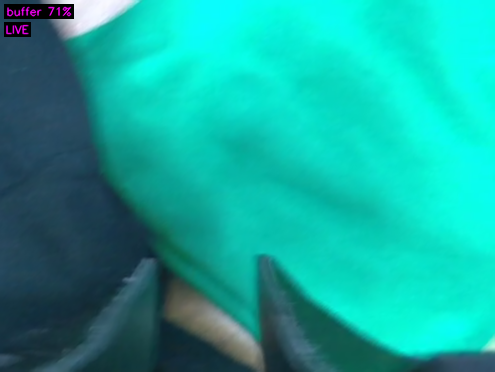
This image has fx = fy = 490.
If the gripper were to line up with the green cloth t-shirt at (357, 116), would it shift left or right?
right
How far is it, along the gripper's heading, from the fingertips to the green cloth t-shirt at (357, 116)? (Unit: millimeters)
57 mm
